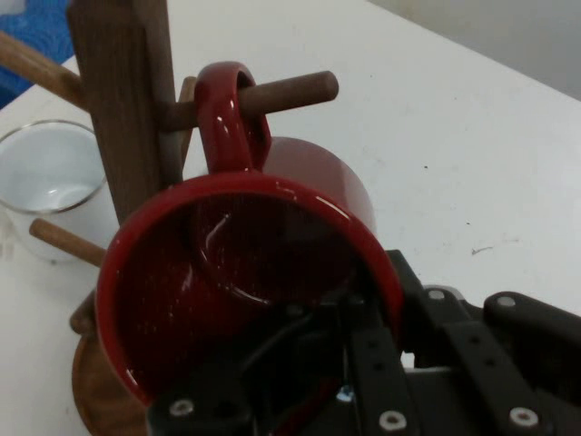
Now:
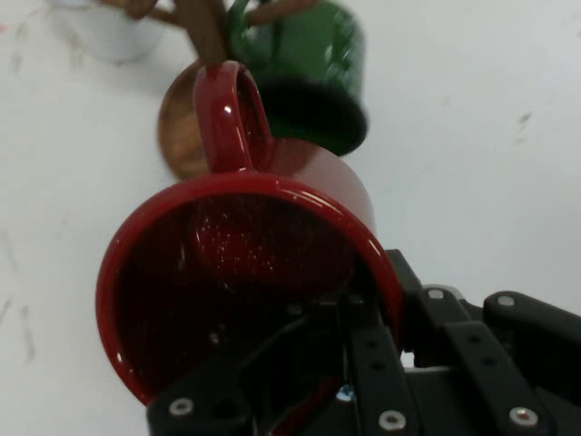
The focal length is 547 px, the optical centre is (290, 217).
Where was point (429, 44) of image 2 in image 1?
hidden
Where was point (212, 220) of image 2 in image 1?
moved
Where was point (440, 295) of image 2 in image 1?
on the gripper
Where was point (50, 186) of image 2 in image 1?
out of view
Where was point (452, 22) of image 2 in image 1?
hidden
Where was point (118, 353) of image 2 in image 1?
moved
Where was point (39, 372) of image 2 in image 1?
out of view
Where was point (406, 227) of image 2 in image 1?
out of view
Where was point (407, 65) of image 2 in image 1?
hidden
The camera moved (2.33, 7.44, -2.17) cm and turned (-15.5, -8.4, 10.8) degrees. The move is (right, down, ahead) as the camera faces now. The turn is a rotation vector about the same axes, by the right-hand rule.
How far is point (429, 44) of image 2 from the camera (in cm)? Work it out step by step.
In image 1: hidden, so can't triangulate
Depth by eye ≈ 45.7 cm
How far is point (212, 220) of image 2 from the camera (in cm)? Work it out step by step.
In image 1: it moved, so can't triangulate
Depth by eye ≈ 21.1 cm
